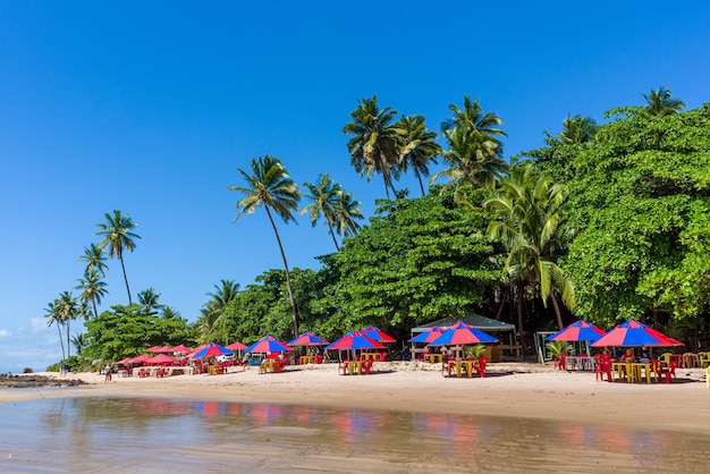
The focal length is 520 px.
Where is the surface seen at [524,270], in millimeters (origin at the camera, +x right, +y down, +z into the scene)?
(8822, 1741, 26938)

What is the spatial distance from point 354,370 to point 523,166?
17845 millimetres

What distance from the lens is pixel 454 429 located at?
29.0ft

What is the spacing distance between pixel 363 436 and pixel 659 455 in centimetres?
416

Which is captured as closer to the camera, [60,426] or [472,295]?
[60,426]

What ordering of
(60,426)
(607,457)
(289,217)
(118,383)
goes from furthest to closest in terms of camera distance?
(289,217) > (118,383) > (60,426) > (607,457)

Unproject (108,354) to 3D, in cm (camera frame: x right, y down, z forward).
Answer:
(-2311, 1100, 4850)

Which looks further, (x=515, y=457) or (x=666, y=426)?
(x=666, y=426)

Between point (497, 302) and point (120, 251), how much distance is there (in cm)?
4293

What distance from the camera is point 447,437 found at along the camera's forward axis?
8.05 metres

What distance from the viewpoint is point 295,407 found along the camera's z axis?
13.4 metres

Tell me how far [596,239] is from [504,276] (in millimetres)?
6715

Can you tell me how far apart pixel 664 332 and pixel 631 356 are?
22.5 feet

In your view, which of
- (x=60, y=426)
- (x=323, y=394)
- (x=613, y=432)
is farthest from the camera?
(x=323, y=394)

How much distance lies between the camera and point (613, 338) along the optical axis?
16203mm

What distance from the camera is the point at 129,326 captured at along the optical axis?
161ft

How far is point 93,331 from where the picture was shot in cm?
5134

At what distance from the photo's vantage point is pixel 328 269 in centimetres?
3834

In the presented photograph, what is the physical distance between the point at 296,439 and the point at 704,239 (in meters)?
15.3

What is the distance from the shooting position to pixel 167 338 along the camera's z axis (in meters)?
50.8

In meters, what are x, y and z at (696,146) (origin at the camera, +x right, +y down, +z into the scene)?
(13.18, -3.48, 19.95)

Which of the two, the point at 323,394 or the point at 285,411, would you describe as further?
the point at 323,394

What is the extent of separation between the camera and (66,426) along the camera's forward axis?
35.9 ft
